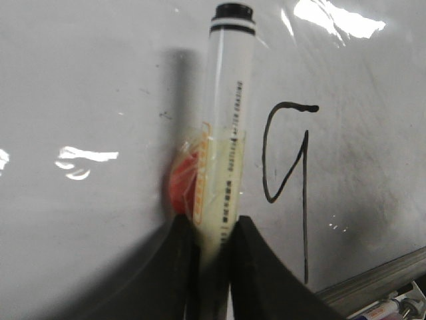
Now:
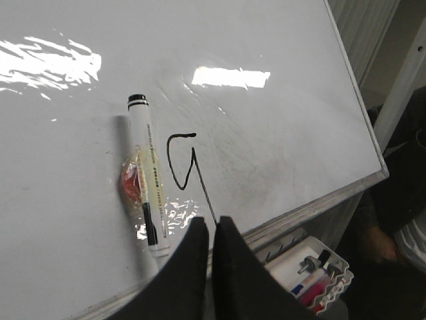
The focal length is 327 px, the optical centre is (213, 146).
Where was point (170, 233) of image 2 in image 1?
hidden
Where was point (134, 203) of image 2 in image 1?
hidden
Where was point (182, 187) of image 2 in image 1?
[271, 198]
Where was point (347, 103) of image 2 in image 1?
out of view
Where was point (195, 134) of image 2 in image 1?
[317, 108]
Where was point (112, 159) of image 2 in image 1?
[167, 128]
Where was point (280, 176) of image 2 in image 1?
[413, 198]
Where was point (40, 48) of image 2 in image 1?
out of view
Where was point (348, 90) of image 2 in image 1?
out of view
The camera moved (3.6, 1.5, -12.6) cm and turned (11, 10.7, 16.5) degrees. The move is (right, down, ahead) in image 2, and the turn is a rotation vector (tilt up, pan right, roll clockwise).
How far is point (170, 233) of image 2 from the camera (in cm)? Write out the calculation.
In image 1: hidden, so can't triangulate
Depth ≈ 26.1 cm
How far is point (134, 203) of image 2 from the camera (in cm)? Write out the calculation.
In image 1: hidden, so can't triangulate
Depth ≈ 24.1 cm
